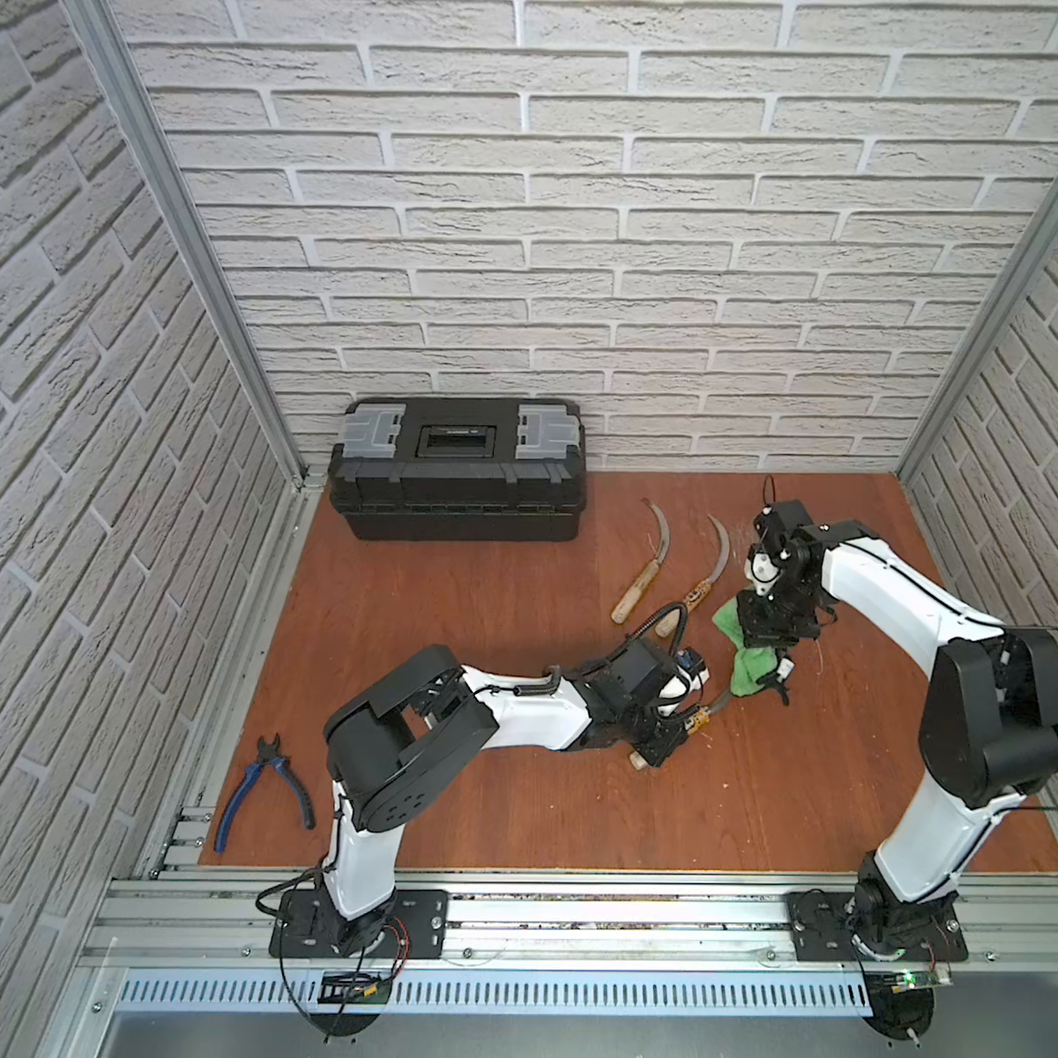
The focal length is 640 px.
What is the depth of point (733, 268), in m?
0.96
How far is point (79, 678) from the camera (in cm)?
71.8
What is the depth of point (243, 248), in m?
0.93
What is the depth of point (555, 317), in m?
1.03
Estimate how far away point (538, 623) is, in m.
1.02
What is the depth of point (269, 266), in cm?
95.7
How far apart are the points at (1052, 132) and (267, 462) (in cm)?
128.0
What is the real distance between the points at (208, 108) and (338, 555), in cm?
64.8
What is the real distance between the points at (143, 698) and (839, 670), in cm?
97.5
